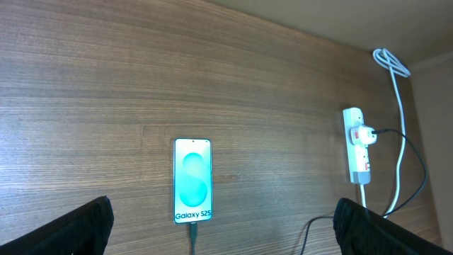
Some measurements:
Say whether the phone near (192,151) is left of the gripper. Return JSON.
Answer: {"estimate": true}
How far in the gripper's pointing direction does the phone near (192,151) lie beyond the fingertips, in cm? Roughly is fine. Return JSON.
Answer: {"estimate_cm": 28}
